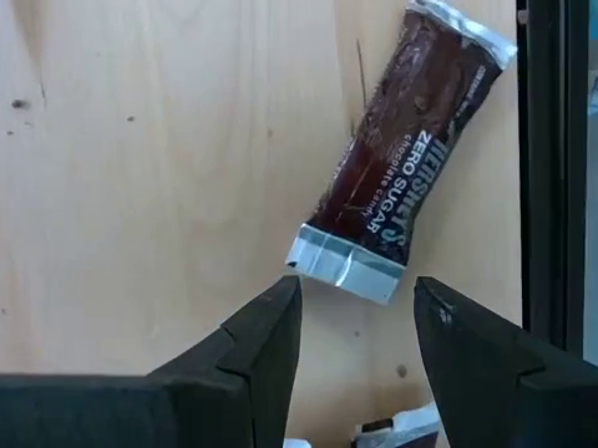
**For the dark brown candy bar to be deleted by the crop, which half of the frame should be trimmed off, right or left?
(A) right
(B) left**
(A) right

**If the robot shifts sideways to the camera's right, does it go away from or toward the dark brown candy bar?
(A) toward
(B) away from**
(A) toward

